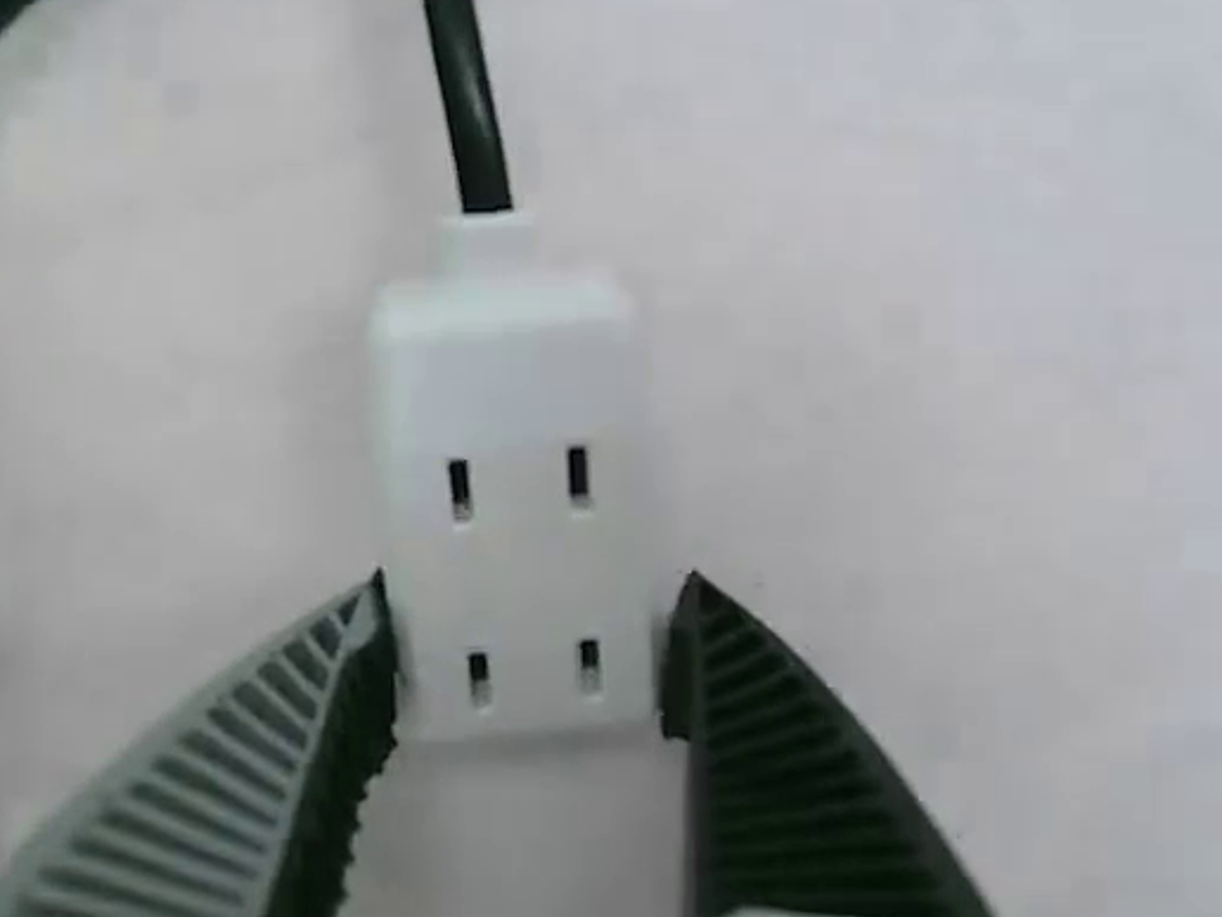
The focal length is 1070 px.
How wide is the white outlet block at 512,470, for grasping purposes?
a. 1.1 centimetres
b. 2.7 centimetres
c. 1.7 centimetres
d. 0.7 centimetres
b
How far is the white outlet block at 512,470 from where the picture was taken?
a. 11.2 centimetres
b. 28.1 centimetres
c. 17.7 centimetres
a
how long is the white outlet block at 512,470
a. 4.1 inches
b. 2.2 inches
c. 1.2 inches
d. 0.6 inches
b
